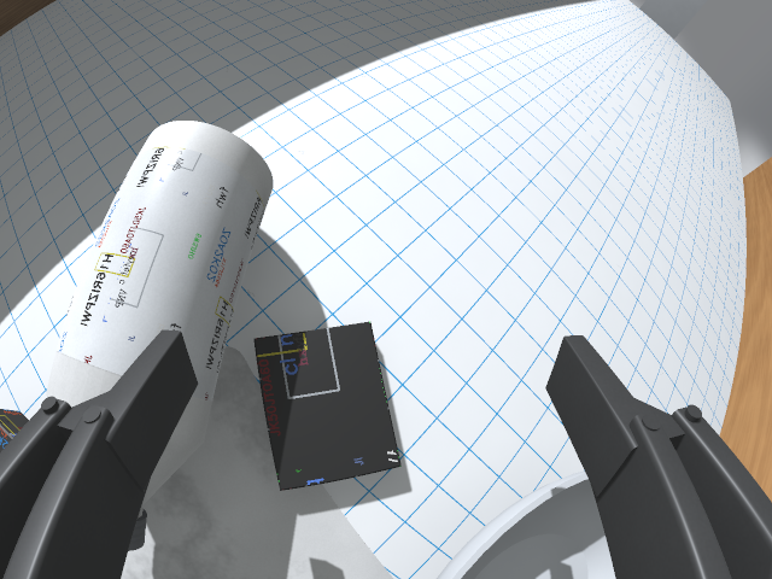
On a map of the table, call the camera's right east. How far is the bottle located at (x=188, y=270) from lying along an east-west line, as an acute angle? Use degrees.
~82 degrees
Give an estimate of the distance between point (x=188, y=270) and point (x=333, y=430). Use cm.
~8.9 cm
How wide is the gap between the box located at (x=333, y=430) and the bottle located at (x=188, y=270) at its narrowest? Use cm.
~1.3 cm
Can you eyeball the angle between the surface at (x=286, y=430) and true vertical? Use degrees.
~90 degrees
